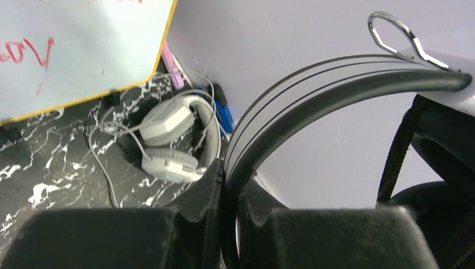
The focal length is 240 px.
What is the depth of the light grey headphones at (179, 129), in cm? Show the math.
Physical size ≈ 15.9 cm
Endpoints: (177, 98), (183, 181)
Apparent size = √((183 − 177)² + (181 − 98)²) = 83 px
Distance = focal length × physical size ÷ apparent size = 240 × 15.9 ÷ 83 = 46.0 cm
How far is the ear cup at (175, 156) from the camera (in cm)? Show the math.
Physical size ≈ 10.3 cm
Endpoints: (145, 149), (198, 162)
Apparent size = √((198 − 145)² + (162 − 149)²) = 55 px
Distance = focal length × physical size ÷ apparent size = 240 × 10.3 ÷ 55 = 44.9 cm
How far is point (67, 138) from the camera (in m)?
0.40
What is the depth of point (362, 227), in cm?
3.2
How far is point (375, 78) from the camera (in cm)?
8.3
